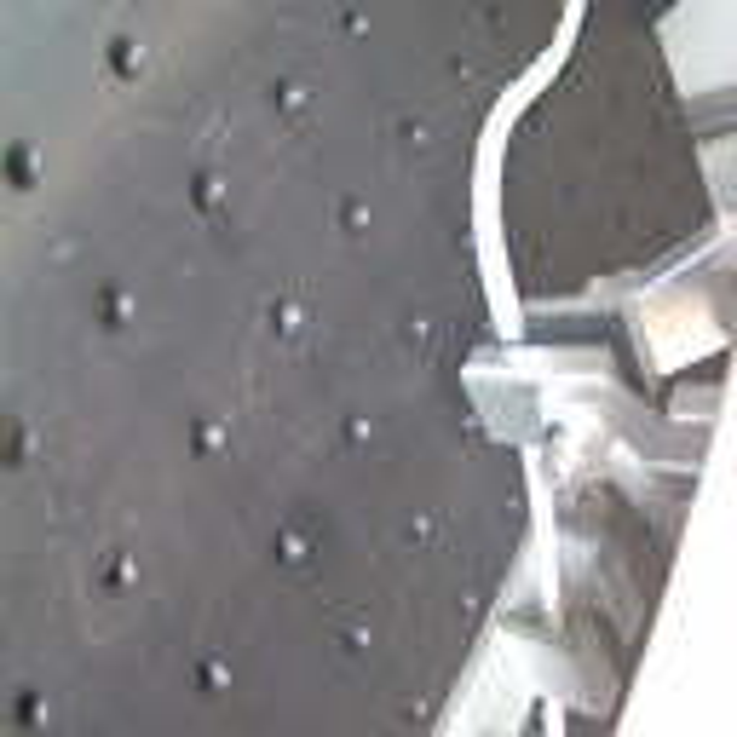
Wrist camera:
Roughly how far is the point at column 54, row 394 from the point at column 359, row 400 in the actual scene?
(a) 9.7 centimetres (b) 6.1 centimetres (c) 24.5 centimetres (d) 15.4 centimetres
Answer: b
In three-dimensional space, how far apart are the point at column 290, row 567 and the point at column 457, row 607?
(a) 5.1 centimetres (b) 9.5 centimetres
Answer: a
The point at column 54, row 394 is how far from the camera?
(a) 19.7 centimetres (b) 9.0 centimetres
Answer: b
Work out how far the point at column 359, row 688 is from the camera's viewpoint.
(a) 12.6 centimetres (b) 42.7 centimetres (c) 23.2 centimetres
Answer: a
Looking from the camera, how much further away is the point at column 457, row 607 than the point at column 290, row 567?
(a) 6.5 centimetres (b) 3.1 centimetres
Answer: b
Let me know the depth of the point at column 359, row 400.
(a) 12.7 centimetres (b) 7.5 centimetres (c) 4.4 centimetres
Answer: a
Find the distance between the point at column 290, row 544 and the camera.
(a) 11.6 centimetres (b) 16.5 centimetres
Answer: a
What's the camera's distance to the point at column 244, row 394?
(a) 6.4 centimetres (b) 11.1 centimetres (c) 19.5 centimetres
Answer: b
